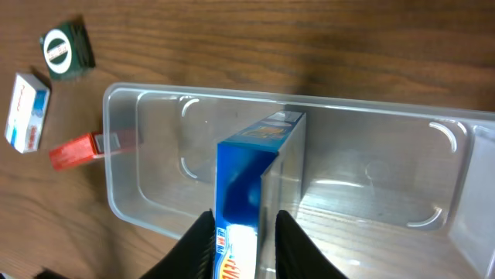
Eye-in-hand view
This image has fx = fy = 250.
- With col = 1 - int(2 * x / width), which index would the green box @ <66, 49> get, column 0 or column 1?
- column 1
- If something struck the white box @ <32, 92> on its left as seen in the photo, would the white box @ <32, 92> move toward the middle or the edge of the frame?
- the middle
